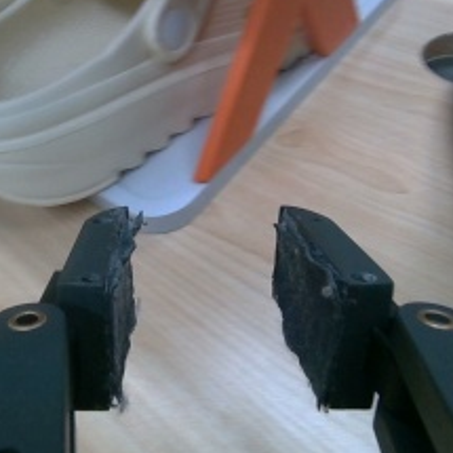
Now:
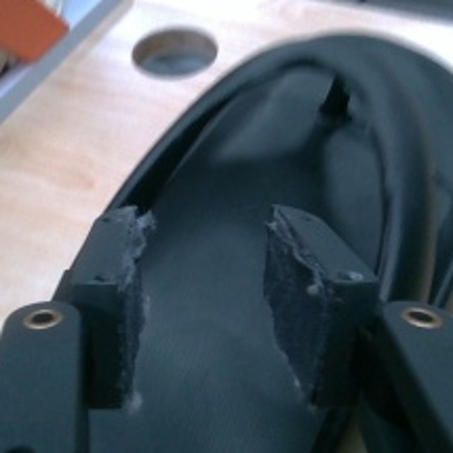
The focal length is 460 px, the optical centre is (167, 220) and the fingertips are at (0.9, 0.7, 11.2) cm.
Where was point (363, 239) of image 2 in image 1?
out of view
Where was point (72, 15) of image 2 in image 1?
[363, 9]
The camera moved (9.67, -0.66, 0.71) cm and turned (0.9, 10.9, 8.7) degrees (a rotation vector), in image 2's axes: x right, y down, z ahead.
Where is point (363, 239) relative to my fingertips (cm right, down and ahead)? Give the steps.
Match in image 1: out of view, so can't triangulate
Depth ≈ 17.3 cm
Right of the camera = (x − centre x) × depth ÷ focal length = (363 − 167) × 17.3 ÷ 460 = 7.4 cm
Down from the camera = (y − centre y) × depth ÷ focal length = (239 − 220) × 17.3 ÷ 460 = 0.7 cm
Offset = (right, down, depth) − fingertips = (7.4, 0.7, 17.3) − (0.9, 0.7, 11.2) = (6.5, 0.0, 6.1) cm
Between the fingers? no
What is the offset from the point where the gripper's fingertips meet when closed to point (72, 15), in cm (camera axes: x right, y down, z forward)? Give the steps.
Match in image 1: (363, 9)
Lens distortion: small
With the camera's turn undone = (363, 9) rotated by (-0.9, -10.9, -8.7) degrees = (235, 9)
Shift in x = 235 − 72 = 163 px
Pixels from centre = 235 − 167 = 68 px
Depth = (focal length × move right − pixels from centre × move ahead) ÷ shift = (460 × 9.67 − 68 × 0.71) ÷ 163 = (4448.2 − 48.28) ÷ 163 = 4399.92 ÷ 163 = 27.0 cm
Right of the camera = (x − centre x) × depth ÷ focal length = (72 − 167) × 27.0 ÷ 460 = -5.6 cm
Down from the camera = (y − centre y) × depth ÷ focal length = (15 − 220) × 27.0 ÷ 460 = -12.0 cm
Offset = (right, down, depth) − fingertips = (-5.6, -12.0, 27.0) − (0.9, 0.7, 11.2) = (-6.5, -12.7, 15.8) cm
Between the fingers? no
